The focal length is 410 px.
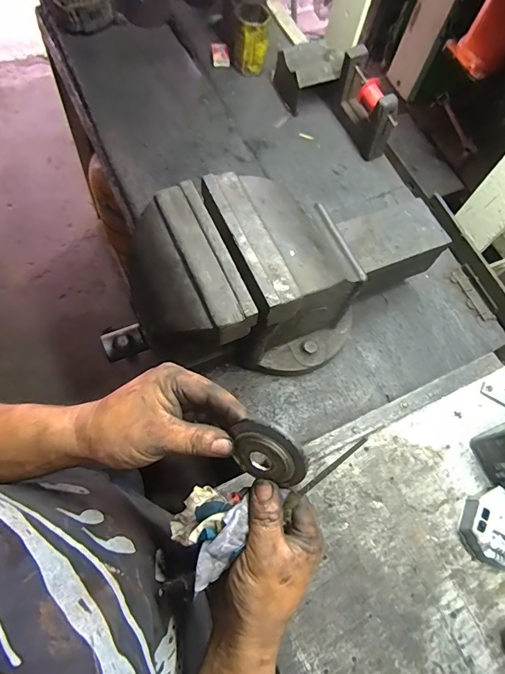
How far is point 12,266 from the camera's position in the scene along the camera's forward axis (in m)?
1.643

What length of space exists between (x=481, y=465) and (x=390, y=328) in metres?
0.289

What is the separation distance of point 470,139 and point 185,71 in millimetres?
998

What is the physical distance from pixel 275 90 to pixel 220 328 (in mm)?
795

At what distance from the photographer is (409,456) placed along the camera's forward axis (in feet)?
2.132

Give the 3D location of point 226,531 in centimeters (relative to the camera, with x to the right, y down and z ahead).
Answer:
(-2.1, 15.7, 32.1)

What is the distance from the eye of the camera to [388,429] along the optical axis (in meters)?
0.667

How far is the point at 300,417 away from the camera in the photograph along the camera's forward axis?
2.272ft

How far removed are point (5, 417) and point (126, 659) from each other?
20.7 centimetres

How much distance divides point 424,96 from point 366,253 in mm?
1077

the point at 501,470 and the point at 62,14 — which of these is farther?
the point at 62,14

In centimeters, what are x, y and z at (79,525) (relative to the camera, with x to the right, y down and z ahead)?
(-14.6, 16.0, 34.2)

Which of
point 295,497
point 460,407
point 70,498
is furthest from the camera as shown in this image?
point 460,407

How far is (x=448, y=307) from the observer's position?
82.6 centimetres

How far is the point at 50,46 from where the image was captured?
1.054 m

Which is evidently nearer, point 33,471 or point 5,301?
point 33,471

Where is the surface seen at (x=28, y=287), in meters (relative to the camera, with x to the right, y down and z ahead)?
(-0.858, -0.187, 1.619)

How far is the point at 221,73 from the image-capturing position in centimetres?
101.7

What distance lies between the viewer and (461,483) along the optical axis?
0.634 metres

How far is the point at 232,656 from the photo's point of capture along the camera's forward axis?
309 millimetres

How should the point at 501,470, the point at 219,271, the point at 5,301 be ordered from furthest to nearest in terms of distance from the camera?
the point at 5,301 > the point at 501,470 > the point at 219,271

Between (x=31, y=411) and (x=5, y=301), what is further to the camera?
(x=5, y=301)

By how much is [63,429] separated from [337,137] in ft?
2.886
